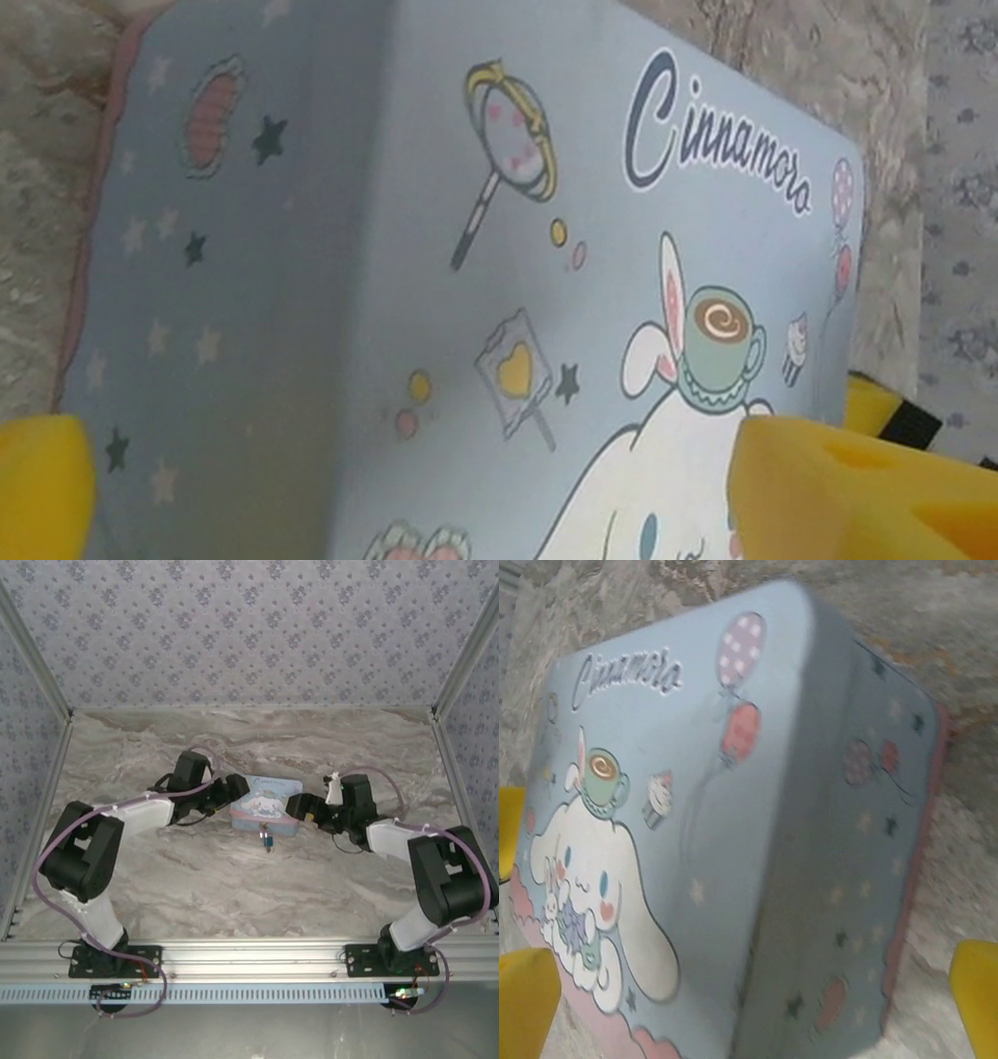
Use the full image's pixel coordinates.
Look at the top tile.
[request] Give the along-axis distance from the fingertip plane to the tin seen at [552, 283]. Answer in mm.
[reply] Approximately 20 mm.
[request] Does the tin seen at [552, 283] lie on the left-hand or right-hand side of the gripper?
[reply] Right.
